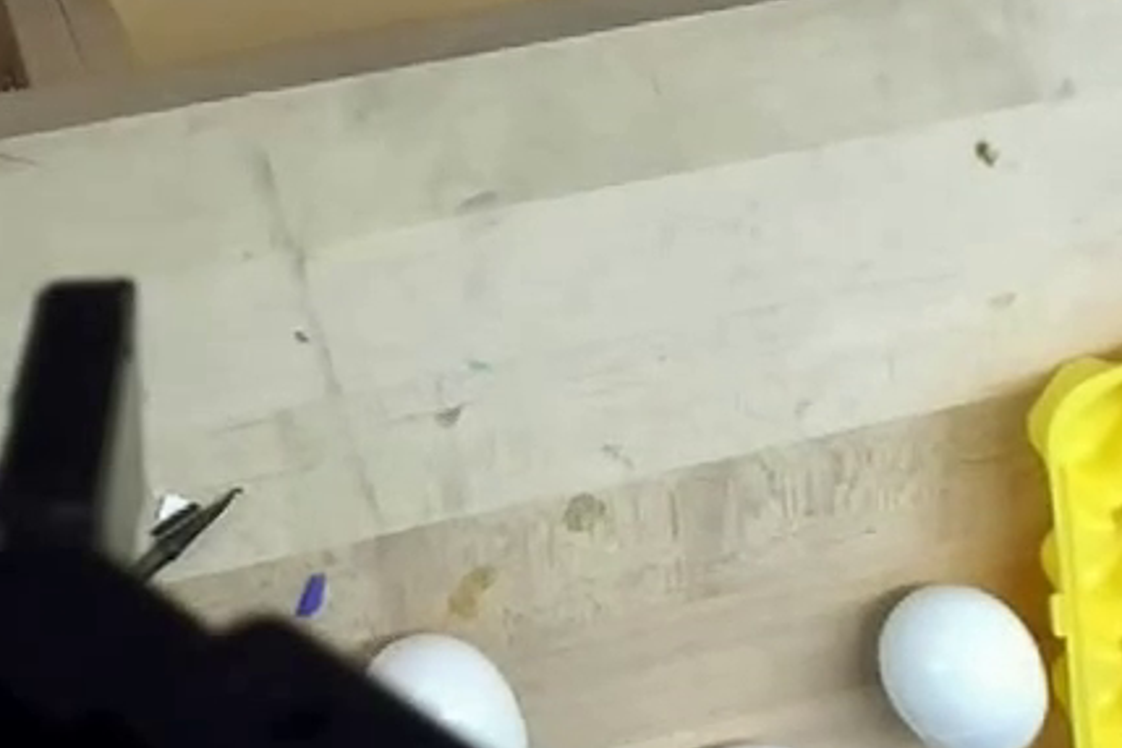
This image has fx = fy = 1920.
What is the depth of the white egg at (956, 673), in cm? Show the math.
Real size ≈ 4.9 cm
Opposite edges: (880, 673), (1044, 673)
Size in pixels = 1044 − 880 = 164 px
Depth = focal length × real size ÷ size in pixels = 1920 × 4.9 ÷ 164 = 57.4 cm
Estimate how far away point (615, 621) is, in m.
0.571
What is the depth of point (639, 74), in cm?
51.3
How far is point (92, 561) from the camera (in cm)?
11.3
